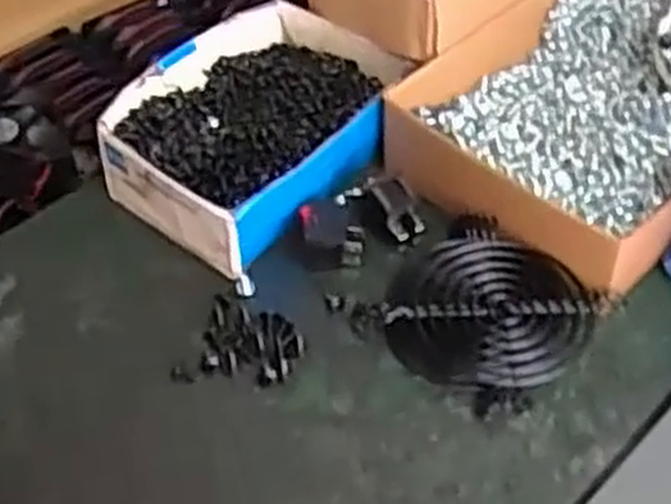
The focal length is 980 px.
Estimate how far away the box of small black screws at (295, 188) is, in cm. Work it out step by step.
Edges: (148, 225), (344, 29)
Actual span ≈ 16.0 cm
Span in the image = √((344 − 148)² + (225 − 29)²) = 277 px
Depth = focal length × actual span ÷ span in the image = 980 × 16.0 ÷ 277 = 56.6 cm
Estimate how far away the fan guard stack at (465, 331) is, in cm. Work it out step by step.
Edges: (331, 300), (600, 310)
Actual span ≈ 13.6 cm
Span in the image = √((600 − 331)² + (310 − 300)²) = 269 px
Depth = focal length × actual span ÷ span in the image = 980 × 13.6 ÷ 269 = 49.5 cm
